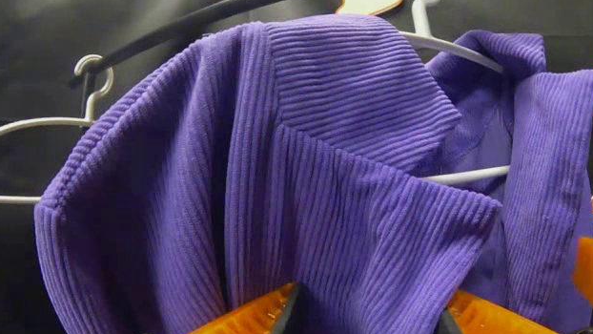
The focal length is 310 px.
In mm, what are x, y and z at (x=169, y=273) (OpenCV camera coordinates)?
(-51, 47, 105)

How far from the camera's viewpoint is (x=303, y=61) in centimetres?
11.7

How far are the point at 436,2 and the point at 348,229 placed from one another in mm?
171

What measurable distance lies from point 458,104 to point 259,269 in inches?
7.04

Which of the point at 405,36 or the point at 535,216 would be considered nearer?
the point at 535,216

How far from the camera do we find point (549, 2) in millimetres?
332

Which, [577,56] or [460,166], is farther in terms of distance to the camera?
[577,56]

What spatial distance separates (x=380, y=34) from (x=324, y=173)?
8.3 cm

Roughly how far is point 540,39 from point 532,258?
14.8 centimetres

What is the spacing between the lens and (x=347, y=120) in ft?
0.391

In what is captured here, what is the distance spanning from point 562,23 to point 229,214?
0.604 m

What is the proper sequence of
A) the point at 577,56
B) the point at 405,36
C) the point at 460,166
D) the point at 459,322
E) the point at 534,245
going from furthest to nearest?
the point at 577,56 → the point at 460,166 → the point at 405,36 → the point at 534,245 → the point at 459,322

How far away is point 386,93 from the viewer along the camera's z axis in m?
0.124

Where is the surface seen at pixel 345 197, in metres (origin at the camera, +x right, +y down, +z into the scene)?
(0.019, 0.013, 0.116)

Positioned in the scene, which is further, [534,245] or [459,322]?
[534,245]

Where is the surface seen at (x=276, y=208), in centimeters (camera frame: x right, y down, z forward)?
(-0.8, 1.8, 11.5)

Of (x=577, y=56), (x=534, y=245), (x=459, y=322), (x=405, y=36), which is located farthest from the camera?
(x=577, y=56)

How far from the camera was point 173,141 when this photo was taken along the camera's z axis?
10.8cm

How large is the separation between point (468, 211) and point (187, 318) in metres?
0.120

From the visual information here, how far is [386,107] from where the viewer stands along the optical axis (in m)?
0.123

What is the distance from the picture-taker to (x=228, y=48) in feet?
0.367

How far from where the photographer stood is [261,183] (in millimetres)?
113

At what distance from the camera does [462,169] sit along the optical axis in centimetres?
18.2
